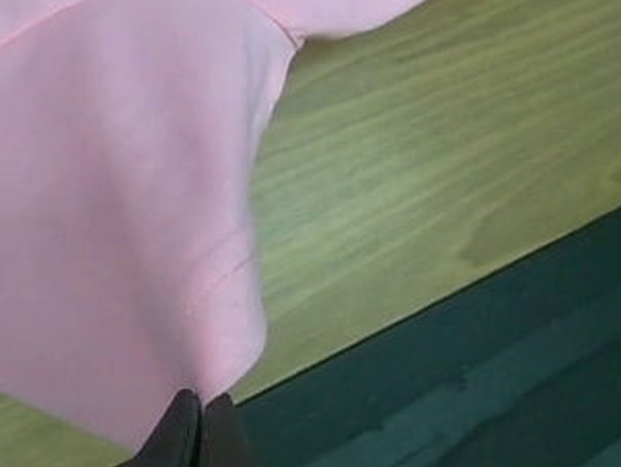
whether the surface at [529, 237] is farther from the viewer than the surface at [307, 134]
(yes/no)
Answer:
yes
whether the surface at [465, 254] is farther from the viewer than the surface at [251, 5]
(yes/no)
Answer:
yes
Camera-to-surface at [432, 31] range? In centimeters, please. Just the number.
Answer:
37.8
Report the depth value at the surface at [500, 62]. In centimeters, please. Just the number.
Answer:
39.9
